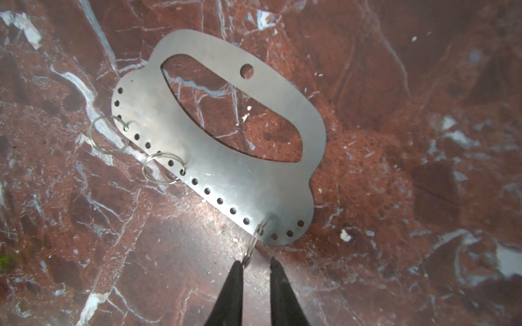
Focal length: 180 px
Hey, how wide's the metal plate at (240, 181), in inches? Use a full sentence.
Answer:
The true width of the metal plate at (240, 181) is 3.3 inches.
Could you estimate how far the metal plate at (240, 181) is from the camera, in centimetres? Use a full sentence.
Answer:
The camera is separated from the metal plate at (240, 181) by 11.4 centimetres.
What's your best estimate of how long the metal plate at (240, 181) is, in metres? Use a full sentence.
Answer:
Based on the photo, the length of the metal plate at (240, 181) is estimated at 0.138 metres.
